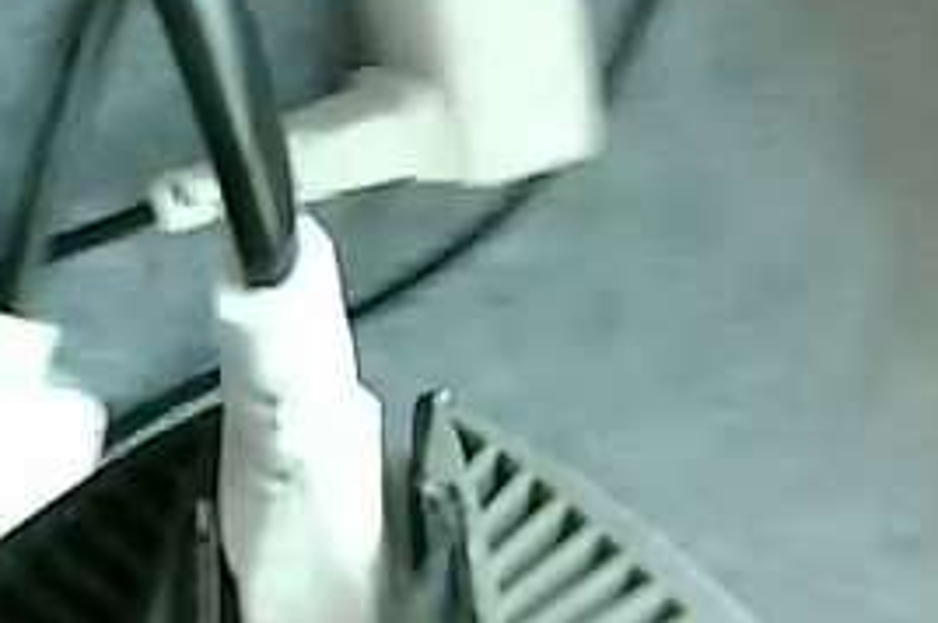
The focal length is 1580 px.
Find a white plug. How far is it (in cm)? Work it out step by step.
Pixel: (306, 572)
Edge pixels: (220, 493), (384, 482)
Size in the image = √((384 − 220)² + (493 − 482)²) = 164 px
Physical size ≈ 1.2 cm
Distance from the camera = focal length × physical size ÷ size in the image = 1580 × 1.2 ÷ 164 = 11.6 cm
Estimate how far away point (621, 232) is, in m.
0.267
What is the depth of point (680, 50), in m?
0.264
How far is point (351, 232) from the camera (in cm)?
24.4
